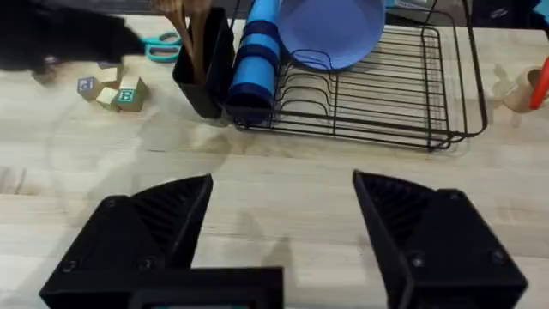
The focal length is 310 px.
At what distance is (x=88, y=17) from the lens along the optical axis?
0.282 metres

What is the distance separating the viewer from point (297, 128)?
1.826 ft

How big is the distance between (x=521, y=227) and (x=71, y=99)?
0.801 meters

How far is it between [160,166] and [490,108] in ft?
1.951

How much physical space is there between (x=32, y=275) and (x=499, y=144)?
771mm

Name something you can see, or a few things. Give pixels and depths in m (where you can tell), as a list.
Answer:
- blue plate (330, 31): 0.551 m
- black wire rack (377, 94)
- dark utensil holder (206, 73)

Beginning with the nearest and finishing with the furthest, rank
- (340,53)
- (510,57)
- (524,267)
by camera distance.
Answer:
(524,267)
(340,53)
(510,57)

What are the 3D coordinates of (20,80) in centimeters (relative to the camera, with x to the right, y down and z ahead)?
(-50.5, -13.7, 61.3)

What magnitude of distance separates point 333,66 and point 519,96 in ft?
1.058

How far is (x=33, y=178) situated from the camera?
1.720 feet

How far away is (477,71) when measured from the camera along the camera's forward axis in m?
0.491

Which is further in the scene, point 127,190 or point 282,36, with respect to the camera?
point 282,36

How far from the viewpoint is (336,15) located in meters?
0.530

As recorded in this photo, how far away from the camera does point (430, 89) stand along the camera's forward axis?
58.7 cm

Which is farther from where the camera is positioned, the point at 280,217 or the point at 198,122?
the point at 198,122

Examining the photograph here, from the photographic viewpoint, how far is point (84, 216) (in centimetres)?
49.6

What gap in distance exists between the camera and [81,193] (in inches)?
20.16

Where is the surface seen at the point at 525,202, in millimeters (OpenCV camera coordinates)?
(392, 84, 497)
